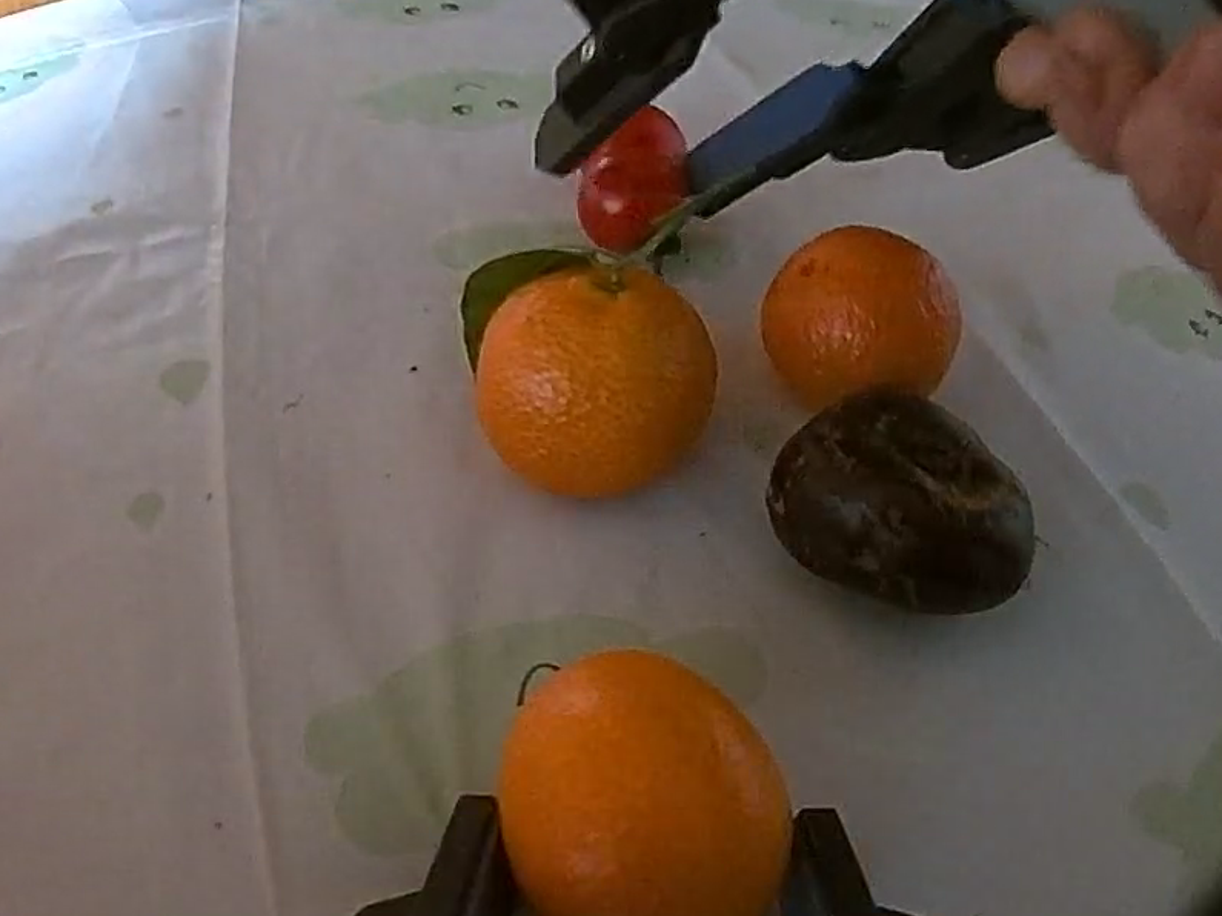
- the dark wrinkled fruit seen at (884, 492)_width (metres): 0.045
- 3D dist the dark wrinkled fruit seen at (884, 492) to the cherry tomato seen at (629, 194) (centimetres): 10.7
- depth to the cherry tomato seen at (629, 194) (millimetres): 207
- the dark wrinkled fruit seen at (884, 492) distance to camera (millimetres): 144
